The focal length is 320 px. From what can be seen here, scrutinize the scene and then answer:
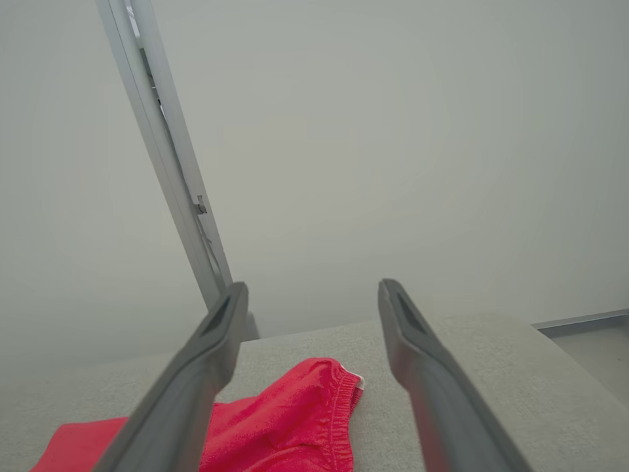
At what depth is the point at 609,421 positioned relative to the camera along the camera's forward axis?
259mm

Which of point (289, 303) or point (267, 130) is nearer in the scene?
point (267, 130)

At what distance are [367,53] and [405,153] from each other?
0.171 m

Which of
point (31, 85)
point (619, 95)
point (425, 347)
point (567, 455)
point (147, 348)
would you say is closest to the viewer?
point (425, 347)

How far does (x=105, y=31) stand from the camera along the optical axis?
0.481 meters

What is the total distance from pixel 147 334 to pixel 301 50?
2.070 feet

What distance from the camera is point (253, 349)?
0.399 meters

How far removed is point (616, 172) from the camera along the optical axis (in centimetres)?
63.0

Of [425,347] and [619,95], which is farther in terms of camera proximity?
[619,95]

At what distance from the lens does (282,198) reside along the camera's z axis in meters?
0.605

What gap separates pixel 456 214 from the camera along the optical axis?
25.22 inches

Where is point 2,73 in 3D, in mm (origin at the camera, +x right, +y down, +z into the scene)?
(-476, -249, 480)

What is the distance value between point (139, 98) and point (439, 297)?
68.8 cm

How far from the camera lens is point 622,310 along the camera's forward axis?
0.767 meters

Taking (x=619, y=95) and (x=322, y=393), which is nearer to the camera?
(x=322, y=393)

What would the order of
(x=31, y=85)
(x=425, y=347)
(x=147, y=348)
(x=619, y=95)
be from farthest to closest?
(x=147, y=348) > (x=619, y=95) > (x=31, y=85) > (x=425, y=347)

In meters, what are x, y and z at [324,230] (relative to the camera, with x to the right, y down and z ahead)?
(0.018, -0.010, 0.634)

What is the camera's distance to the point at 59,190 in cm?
55.4

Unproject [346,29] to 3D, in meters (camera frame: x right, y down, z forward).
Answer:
(0.048, -0.313, 0.513)

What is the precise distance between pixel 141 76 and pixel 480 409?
611mm

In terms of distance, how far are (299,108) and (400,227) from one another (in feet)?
0.948

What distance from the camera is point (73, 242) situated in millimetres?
591

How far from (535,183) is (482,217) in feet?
0.367
